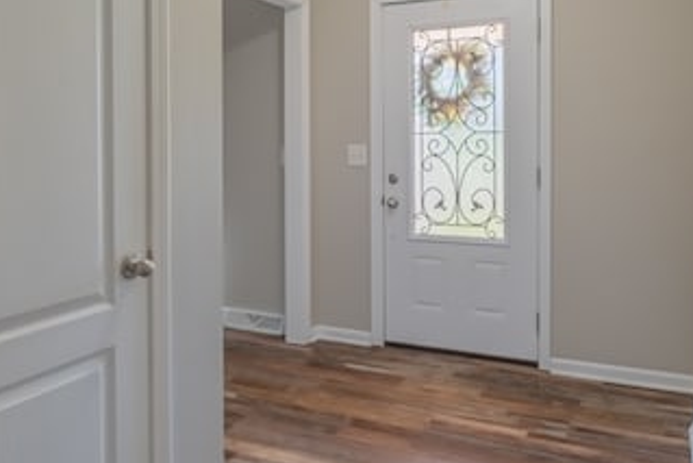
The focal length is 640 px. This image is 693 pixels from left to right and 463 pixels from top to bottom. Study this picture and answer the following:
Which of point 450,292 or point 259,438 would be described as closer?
point 259,438

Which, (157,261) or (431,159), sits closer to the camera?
(157,261)

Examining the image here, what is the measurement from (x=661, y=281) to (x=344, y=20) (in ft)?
7.47

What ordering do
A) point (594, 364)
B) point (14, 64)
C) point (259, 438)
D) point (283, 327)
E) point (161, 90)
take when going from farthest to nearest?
1. point (283, 327)
2. point (594, 364)
3. point (259, 438)
4. point (161, 90)
5. point (14, 64)

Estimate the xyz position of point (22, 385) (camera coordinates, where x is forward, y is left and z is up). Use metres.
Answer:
(1.47, 0.71, -0.33)

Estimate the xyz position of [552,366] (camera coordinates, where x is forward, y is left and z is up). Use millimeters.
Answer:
(3442, -1107, -706)

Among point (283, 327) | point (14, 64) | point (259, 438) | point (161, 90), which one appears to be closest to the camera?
point (14, 64)

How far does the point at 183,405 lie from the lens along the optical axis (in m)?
1.91

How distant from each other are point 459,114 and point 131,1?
88.9 inches

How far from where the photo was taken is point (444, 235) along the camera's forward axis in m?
3.67

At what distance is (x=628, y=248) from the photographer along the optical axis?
3199 mm

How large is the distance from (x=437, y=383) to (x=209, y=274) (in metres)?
1.77

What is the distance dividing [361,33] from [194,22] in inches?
81.2

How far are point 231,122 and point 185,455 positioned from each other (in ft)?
9.24

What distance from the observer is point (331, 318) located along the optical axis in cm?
406

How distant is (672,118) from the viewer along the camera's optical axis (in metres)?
3.02

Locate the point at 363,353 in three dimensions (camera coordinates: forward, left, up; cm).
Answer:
(383, -11, -70)

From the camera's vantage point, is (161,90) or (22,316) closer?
(22,316)

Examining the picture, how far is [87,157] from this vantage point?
5.06 feet

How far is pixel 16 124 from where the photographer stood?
1374 millimetres

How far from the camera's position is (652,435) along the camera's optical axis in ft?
8.96

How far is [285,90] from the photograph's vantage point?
3.89m

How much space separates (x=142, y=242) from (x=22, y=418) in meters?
0.48
